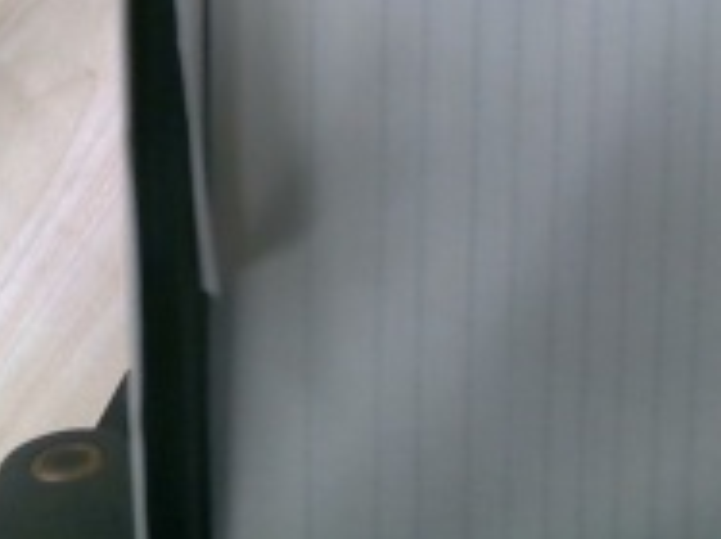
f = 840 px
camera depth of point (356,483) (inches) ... 2.4
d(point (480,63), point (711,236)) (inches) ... 0.8
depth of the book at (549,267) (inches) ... 2.3
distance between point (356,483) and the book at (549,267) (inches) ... 0.8
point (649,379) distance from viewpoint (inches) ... 2.4
